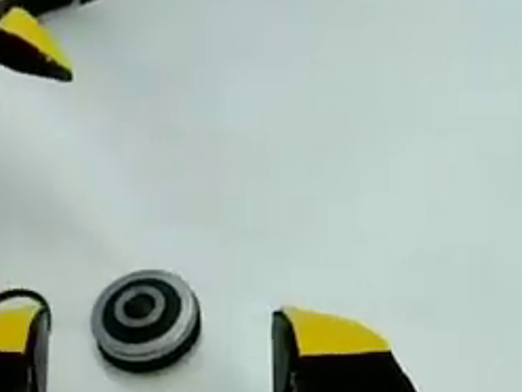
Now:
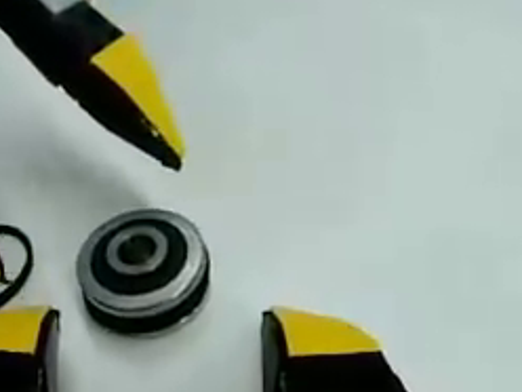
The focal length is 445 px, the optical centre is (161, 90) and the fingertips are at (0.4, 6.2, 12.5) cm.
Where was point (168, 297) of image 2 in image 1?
[169, 342]
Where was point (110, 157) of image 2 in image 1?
[106, 209]
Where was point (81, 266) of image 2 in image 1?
[94, 322]
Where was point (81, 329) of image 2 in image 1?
[97, 373]
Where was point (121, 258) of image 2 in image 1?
[126, 313]
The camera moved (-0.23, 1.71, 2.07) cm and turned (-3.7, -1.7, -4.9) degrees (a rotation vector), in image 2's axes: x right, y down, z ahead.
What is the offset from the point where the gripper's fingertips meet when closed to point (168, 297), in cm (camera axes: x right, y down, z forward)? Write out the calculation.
Same point in image 1: (169, 342)
Lens distortion: too large to triangulate
Depth ≈ 12.0 cm
Right of the camera ≈ 0.2 cm
Down from the camera ≈ 6.0 cm
From the fingertips = (right, down, depth) - fingertips = (0.2, 6.0, 12.0) - (0.4, 6.2, 12.5) = (-0.2, -0.2, -0.5) cm
Is that point where the fingertips would close? yes
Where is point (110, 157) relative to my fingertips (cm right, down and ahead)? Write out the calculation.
Same point in image 1: (106, 209)
Lens distortion: too large to triangulate
Depth ≈ 21.2 cm
Right of the camera = (x - centre x) × depth / focal length = (110 - 161) × 21.2 / 445 = -2.4 cm
Down from the camera = (y - centre y) × depth / focal length = (157 - 90) × 21.2 / 445 = 3.2 cm
From the fingertips = (right, down, depth) - fingertips = (-2.4, 3.2, 21.2) - (0.4, 6.2, 12.5) = (-2.8, -3.0, 8.7) cm
Is that point where the fingertips would close? no
